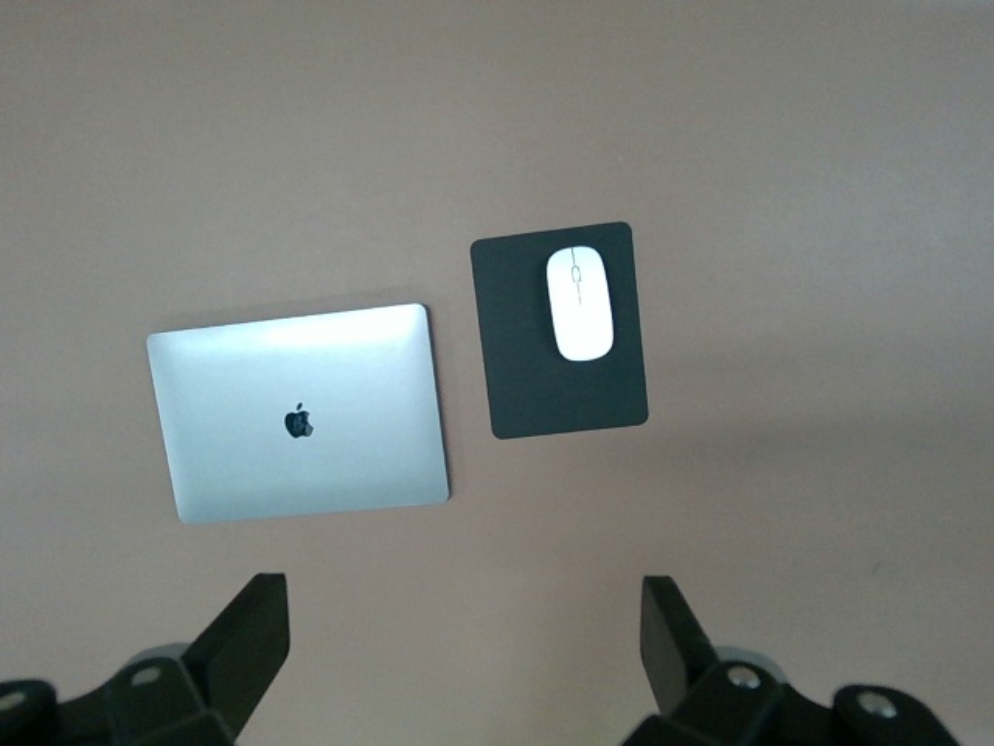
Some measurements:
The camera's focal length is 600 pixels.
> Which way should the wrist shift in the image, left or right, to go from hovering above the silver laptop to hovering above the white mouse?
right
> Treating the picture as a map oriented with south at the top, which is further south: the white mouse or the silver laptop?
the white mouse
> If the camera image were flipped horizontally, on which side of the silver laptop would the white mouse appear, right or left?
left
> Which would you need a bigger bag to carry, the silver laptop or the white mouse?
the silver laptop
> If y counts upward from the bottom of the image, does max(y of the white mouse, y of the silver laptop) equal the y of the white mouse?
yes
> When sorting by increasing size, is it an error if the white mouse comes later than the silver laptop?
yes
